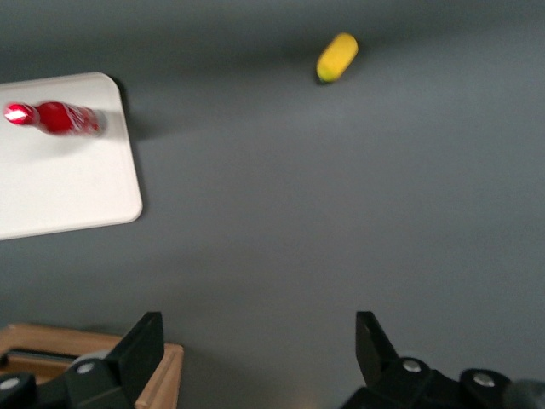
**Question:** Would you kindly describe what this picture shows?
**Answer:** A black gripper is over a grey surface with a red bottle-shaped item on a white tray-like board, a small yellow object, and part of a wooden item at the lower left.

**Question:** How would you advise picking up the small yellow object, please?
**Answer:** Grip it gently across its narrow sides

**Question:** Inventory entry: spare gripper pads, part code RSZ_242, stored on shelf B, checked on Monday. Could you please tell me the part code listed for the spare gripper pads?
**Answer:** RSZ_242

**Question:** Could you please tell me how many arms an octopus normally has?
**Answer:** An octopus normally has eight arms.

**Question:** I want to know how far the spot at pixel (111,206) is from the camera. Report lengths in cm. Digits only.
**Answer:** 60.4

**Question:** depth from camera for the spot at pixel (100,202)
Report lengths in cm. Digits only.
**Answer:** 60.1

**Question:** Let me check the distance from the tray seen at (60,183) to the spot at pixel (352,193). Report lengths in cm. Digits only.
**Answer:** 54.1

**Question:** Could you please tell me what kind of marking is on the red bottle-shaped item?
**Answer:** White lettering-like markings

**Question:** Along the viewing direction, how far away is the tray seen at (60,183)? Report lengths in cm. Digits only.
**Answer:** 59.1

